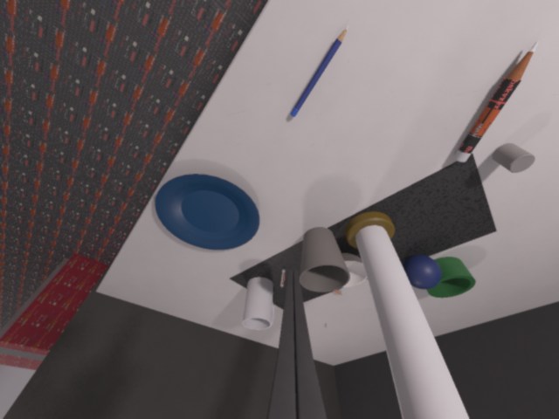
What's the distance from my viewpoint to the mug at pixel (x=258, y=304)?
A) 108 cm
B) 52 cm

B

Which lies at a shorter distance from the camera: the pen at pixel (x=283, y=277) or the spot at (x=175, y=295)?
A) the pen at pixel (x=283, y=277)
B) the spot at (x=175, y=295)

A

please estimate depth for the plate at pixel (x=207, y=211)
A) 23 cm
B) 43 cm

B

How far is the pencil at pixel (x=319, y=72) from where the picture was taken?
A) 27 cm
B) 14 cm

A

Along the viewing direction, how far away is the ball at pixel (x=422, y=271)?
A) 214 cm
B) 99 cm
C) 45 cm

C

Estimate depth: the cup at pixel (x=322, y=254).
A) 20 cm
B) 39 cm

B

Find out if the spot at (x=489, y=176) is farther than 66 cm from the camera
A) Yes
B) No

B

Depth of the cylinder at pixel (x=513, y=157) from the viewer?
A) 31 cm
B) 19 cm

A

